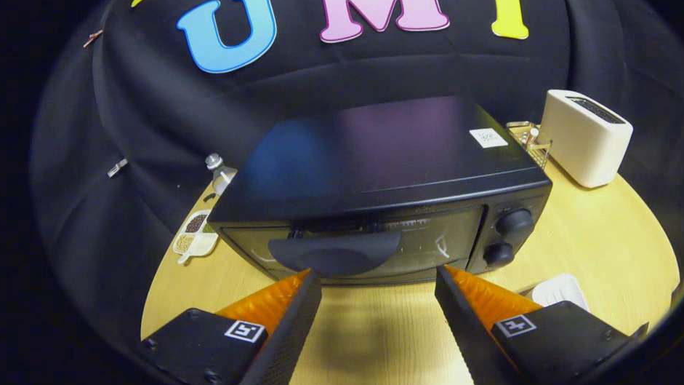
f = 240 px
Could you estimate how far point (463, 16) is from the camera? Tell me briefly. 42.6 cm or so.
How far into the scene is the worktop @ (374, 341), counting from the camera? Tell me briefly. I'd say 22.6 cm.
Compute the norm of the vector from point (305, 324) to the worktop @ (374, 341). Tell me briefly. Looks like 17.9 cm.
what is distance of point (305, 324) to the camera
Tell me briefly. 10.7 cm or so.
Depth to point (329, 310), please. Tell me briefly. I'd estimate 27.7 cm.
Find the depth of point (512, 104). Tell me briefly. Close to 60.1 cm.
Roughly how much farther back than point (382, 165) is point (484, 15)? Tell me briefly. 21.9 cm.
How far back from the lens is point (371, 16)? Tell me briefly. Its depth is about 46.4 cm.
